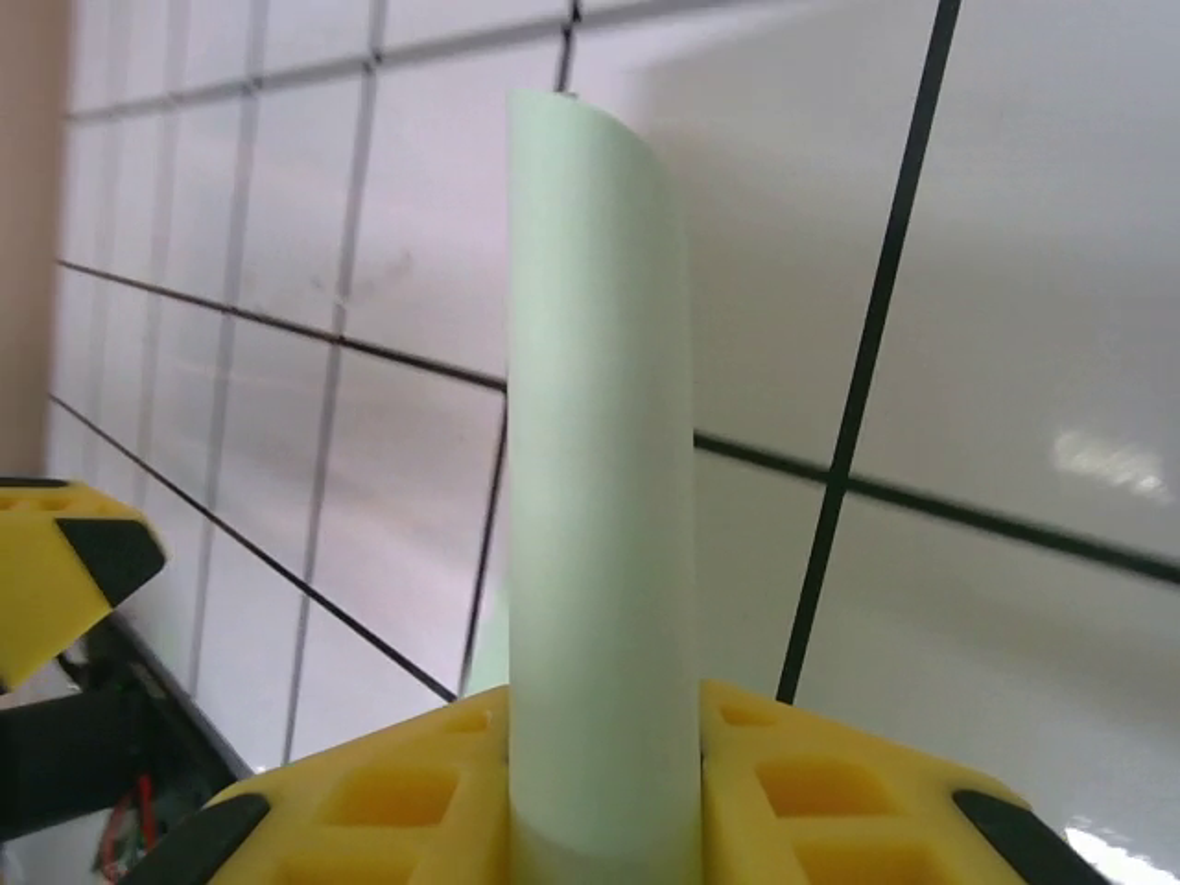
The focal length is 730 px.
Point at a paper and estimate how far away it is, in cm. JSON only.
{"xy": [603, 745], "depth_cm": 5.7}
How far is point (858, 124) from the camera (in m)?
0.144
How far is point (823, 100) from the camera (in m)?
0.149
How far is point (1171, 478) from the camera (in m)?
0.112
